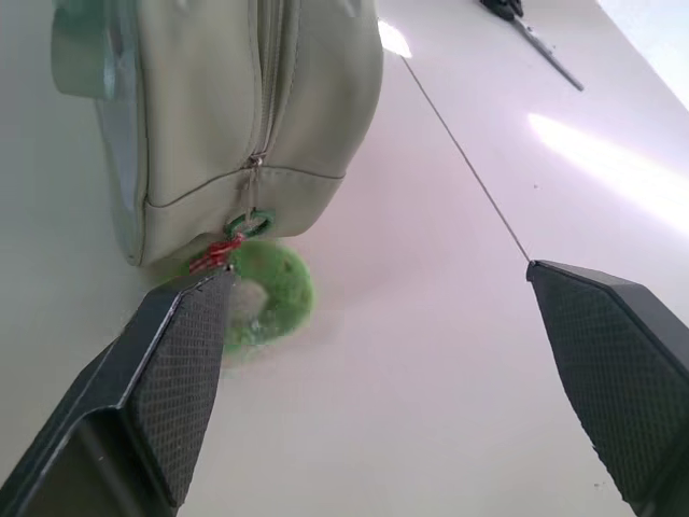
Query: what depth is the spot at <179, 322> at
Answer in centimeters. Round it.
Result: Depth: 7 cm.
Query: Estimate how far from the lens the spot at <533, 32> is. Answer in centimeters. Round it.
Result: 50 cm, roughly.
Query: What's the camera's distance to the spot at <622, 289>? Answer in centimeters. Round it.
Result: Estimated at 7 cm.
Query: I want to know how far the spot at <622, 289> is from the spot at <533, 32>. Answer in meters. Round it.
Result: roughly 0.54 m
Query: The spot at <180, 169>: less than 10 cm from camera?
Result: Nope.
